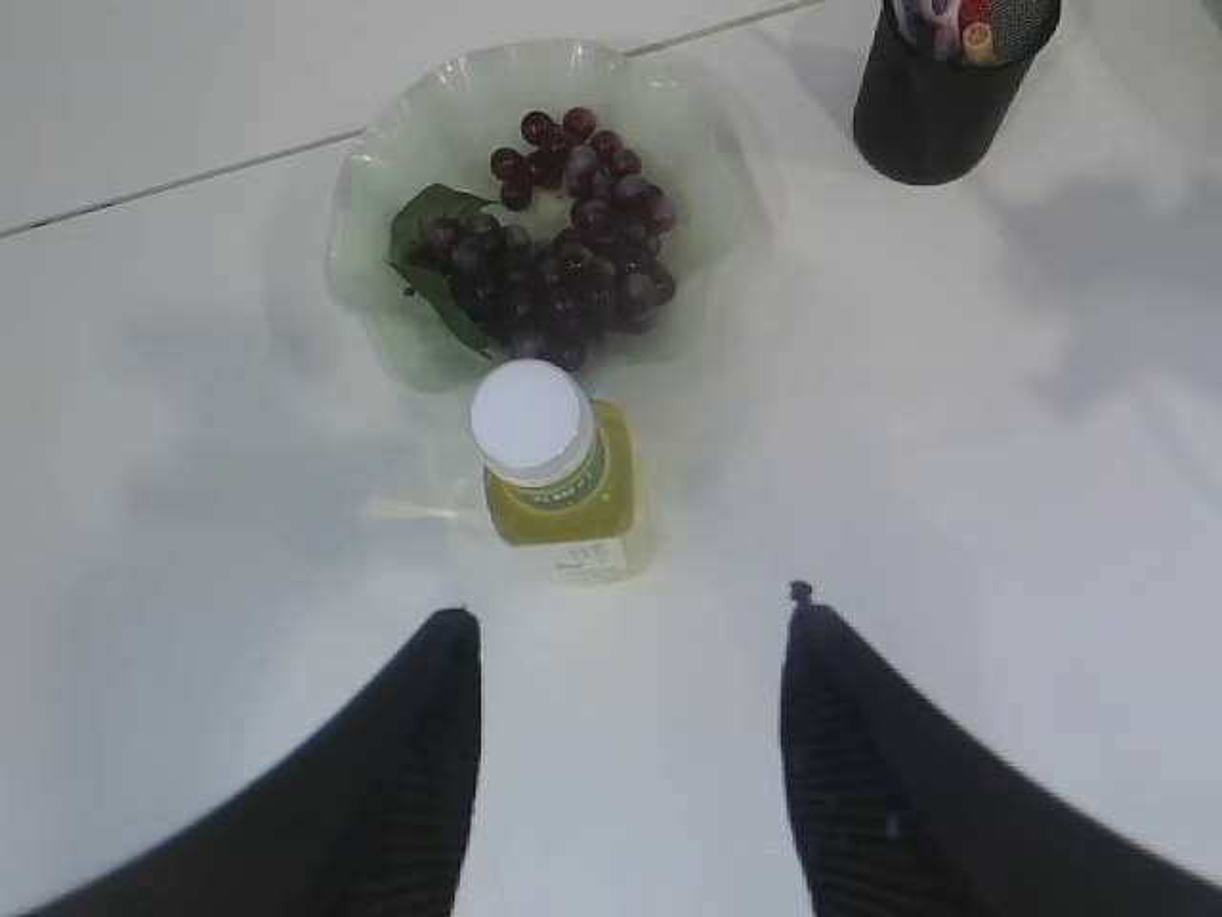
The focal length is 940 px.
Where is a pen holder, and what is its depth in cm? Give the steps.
Position in the image: (927, 115)
Endpoints: (867, 61), (1011, 99)
Size in the image = sqrt((1011 - 867)^2 + (99 - 61)^2) = 149 px
True size ≈ 7.6 cm
Depth = focal length * true size / size in the image = 940 * 7.6 / 149 = 47.9 cm
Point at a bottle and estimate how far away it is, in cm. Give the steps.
Position in the image: (562, 495)
Endpoints: (485, 486), (633, 456)
Size in the image = sqrt((633 - 485)^2 + (486 - 456)^2) = 151 px
True size ≈ 5.9 cm
Depth = focal length * true size / size in the image = 940 * 5.9 / 151 = 36.7 cm
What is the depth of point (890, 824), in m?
0.08
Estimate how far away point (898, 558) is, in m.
0.48
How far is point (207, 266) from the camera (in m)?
0.57
